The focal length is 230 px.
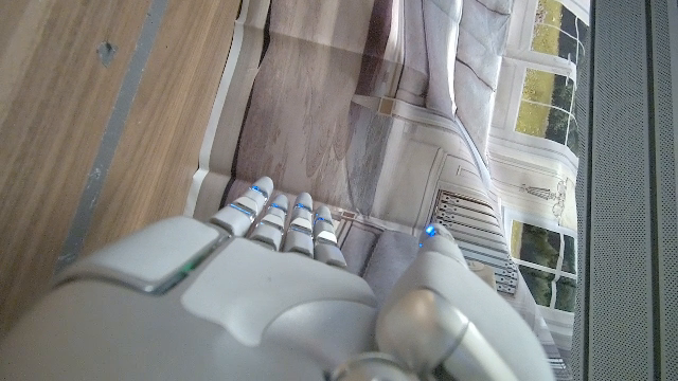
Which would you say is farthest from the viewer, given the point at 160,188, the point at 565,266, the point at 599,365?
the point at 599,365

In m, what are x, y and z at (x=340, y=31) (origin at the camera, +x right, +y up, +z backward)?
(0.010, 0.251, -0.387)

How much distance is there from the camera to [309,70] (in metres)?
0.393

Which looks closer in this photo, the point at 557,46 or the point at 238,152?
the point at 238,152

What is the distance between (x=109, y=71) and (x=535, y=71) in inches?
30.90

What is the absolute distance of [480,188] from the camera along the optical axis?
16.17 inches

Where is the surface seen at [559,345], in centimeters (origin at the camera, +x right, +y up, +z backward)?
(51.4, -31.5, -53.5)

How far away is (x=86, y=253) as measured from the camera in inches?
7.69

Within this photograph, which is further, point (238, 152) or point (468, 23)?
point (468, 23)

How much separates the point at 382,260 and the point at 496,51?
1.818ft

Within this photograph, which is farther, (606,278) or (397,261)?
(606,278)

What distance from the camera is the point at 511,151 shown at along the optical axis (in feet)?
1.818

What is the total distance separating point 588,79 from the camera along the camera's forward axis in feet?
3.851

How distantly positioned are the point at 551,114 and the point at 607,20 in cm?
125.6

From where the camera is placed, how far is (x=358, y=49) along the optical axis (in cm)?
38.7

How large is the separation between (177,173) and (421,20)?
474 mm

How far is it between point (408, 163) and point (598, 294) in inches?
48.77

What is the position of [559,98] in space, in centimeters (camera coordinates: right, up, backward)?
(53.7, 21.4, -55.9)

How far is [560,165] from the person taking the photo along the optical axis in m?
0.552

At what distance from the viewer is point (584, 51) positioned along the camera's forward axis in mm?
590

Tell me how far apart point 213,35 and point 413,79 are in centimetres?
30.7

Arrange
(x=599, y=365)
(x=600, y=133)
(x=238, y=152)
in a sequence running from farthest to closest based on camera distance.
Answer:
(x=600, y=133) > (x=599, y=365) > (x=238, y=152)

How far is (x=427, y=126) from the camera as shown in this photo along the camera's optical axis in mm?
398
